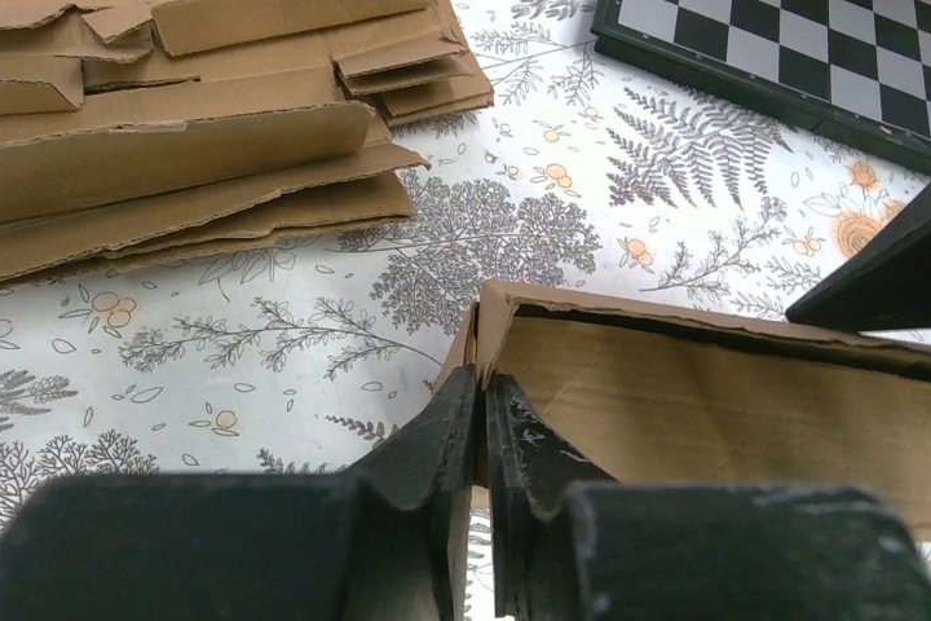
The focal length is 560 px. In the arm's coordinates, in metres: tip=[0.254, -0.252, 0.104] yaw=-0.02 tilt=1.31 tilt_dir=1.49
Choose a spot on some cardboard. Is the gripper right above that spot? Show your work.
Cardboard: pixel (237, 128)
Spot straight below the gripper: (484, 386)
Offset right in the picture ≈ -0.080 m
Offset up in the picture ≈ 0.084 m
Picture right, in the arm's axes = (cos(yaw), sin(yaw)) = (cos(-0.02), sin(-0.02)) = (1.000, -0.020)
Picture up, in the arm's axes = (-sin(yaw), cos(yaw)) = (0.020, 1.000)
Move = offset right · picture right + offset up · picture up = -0.080 · (1.000, -0.020) + 0.084 · (0.020, 1.000) = (-0.078, 0.086) m
New position = tip + move = (0.254, -0.252) + (-0.078, 0.086) = (0.176, -0.166) m
Distance to move = √((-0.078)² + 0.086²) = 0.116 m
Lined up (within 0.02 m)? 0.116 ≥ 0.02, so no
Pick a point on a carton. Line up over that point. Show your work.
Carton: pixel (693, 395)
Spot straight below the gripper: (484, 386)
Offset right in the picture ≈ 0.059 m
Offset up in the picture ≈ 0.000 m
Picture right, in the arm's axes = (cos(yaw), sin(yaw)) = (cos(-0.02), sin(-0.02)) = (1.000, -0.020)
Picture up, in the arm's axes = (-sin(yaw), cos(yaw)) = (0.020, 1.000)
Move = offset right · picture right + offset up · picture up = 0.059 · (1.000, -0.020) + 0.000 · (0.020, 1.000) = (0.059, -0.001) m
New position = tip + move = (0.254, -0.252) + (0.059, -0.001) = (0.313, -0.253) m
Distance to move = √(0.059² + (-0.001)²) = 0.059 m
Lined up before moving (within 0.02 m)? 0.059 ≥ 0.02, so no
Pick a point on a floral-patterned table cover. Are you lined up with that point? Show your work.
Floral-patterned table cover: pixel (248, 361)
Spot straight below the gripper: (484, 386)
Offset right in the picture ≈ -0.081 m
Offset up in the picture ≈ 0.033 m
Picture right, in the arm's axes = (cos(yaw), sin(yaw)) = (cos(-0.02), sin(-0.02)) = (1.000, -0.020)
Picture up, in the arm's axes = (-sin(yaw), cos(yaw)) = (0.020, 1.000)
Move = offset right · picture right + offset up · picture up = -0.081 · (1.000, -0.020) + 0.033 · (0.020, 1.000) = (-0.080, 0.035) m
New position = tip + move = (0.254, -0.252) + (-0.080, 0.035) = (0.174, -0.217) m
Distance to move = √((-0.080)² + 0.035²) = 0.087 m
Lined up (within 0.02 m)? 0.087 ≥ 0.02, so no
